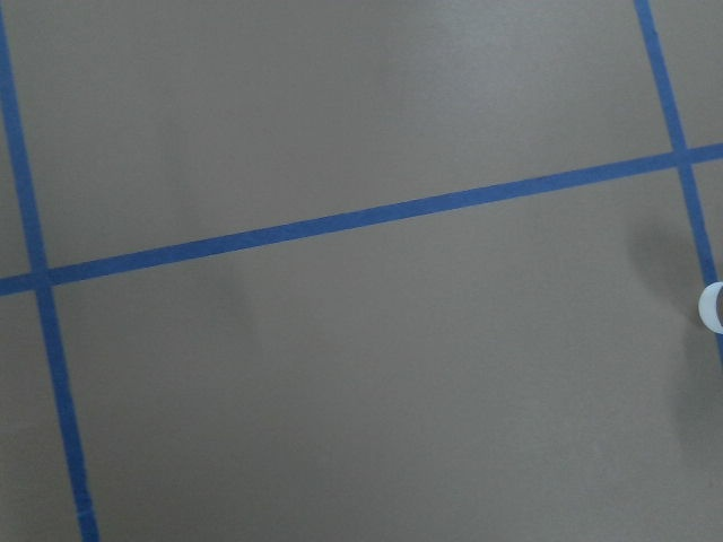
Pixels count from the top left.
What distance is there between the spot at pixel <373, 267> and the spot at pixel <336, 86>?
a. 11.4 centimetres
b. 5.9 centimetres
a. 11.4 centimetres
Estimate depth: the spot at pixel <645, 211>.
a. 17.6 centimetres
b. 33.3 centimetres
b. 33.3 centimetres
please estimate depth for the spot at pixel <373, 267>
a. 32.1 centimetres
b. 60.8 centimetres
a. 32.1 centimetres
